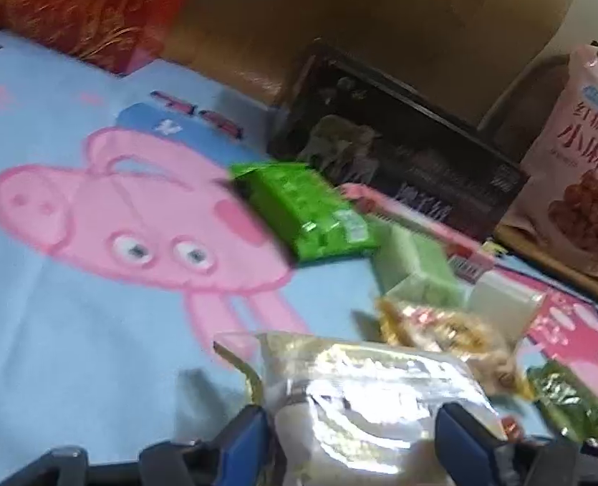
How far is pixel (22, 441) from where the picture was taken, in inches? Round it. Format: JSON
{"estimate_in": 5}
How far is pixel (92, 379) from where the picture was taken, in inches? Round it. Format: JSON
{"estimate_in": 7}
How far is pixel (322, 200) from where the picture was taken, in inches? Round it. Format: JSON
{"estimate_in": 13}
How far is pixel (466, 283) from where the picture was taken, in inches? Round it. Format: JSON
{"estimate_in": 15}
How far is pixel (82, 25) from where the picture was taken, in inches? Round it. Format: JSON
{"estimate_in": 15}
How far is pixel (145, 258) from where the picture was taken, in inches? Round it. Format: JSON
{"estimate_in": 9}
